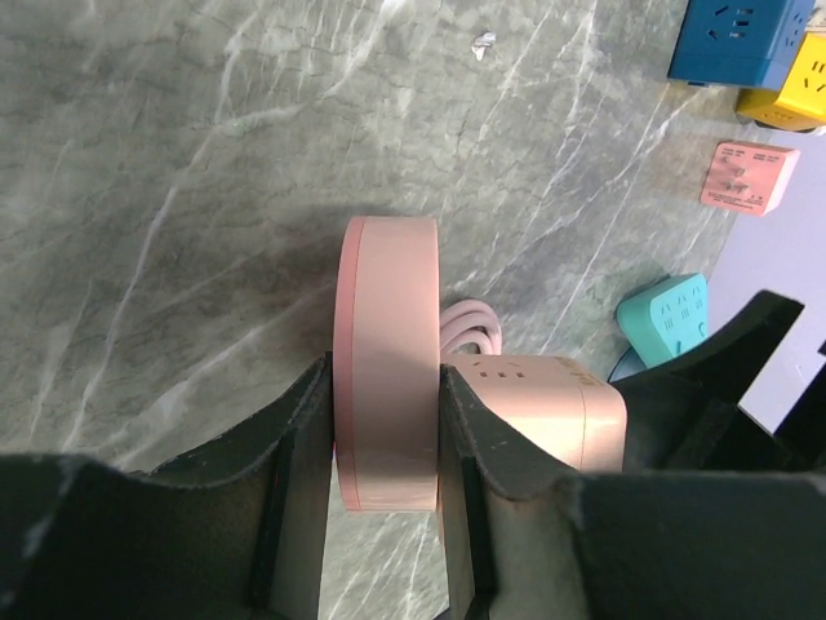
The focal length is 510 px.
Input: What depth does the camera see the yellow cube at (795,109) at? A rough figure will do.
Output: About 43 centimetres.
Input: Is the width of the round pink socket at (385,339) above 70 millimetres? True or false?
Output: false
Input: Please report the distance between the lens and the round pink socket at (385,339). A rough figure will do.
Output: It's roughly 13 centimetres from the lens.
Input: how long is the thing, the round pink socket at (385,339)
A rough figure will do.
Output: Around 9 centimetres, longest side.
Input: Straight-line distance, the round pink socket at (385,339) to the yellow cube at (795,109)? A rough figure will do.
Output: About 49 centimetres.
